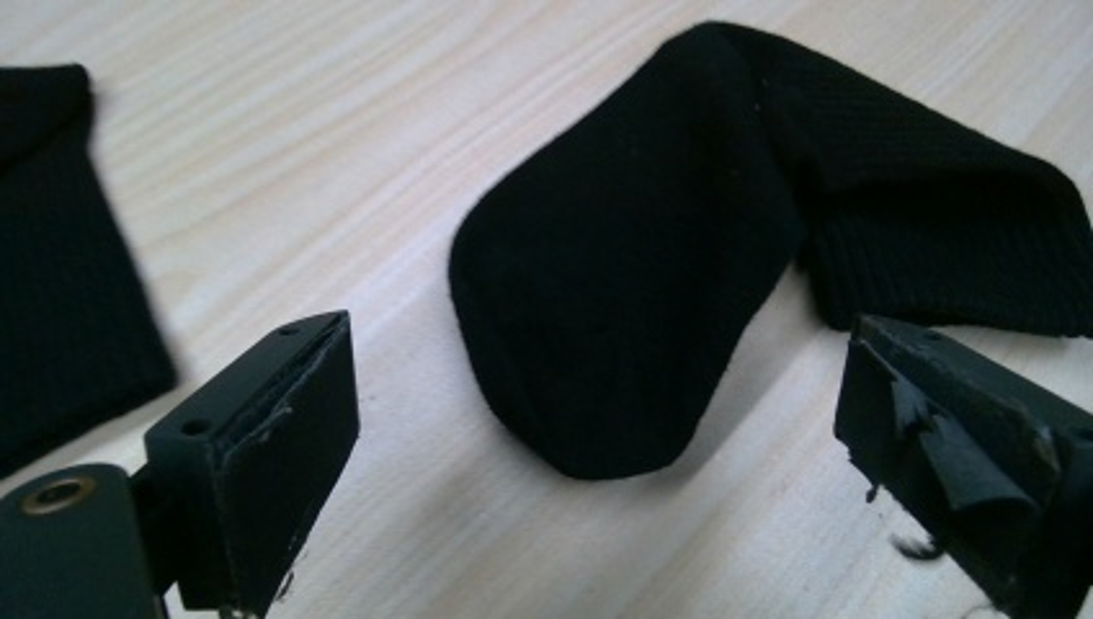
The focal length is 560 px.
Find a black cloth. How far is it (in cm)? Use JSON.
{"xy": [754, 161], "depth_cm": 14.4}
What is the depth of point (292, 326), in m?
0.088
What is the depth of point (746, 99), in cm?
15.2
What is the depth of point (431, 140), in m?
0.169
